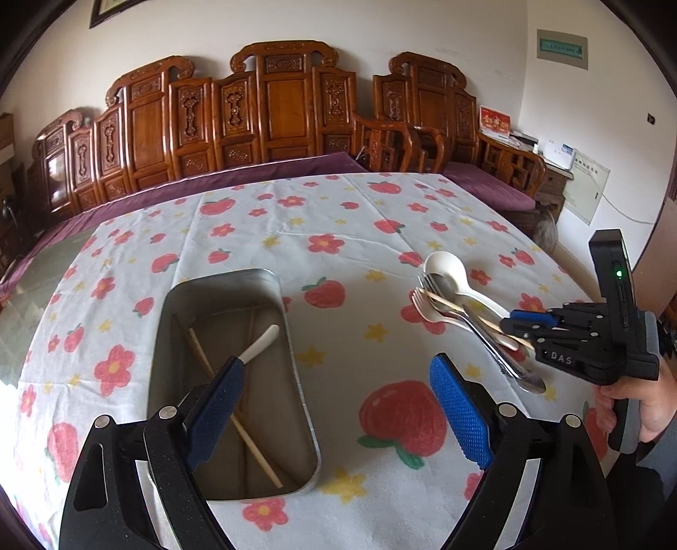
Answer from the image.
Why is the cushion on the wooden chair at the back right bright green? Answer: It's not green, it's purple.
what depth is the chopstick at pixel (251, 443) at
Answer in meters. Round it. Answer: Close to 0.17 metres.
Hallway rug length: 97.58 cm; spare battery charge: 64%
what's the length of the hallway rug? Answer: 97.58 cm
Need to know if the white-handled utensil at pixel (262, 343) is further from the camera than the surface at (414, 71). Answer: No.
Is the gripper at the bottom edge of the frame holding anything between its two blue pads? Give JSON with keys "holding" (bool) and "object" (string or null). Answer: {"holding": false, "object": null}
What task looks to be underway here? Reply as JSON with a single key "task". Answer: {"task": "sorting utensils into a metal tray"}
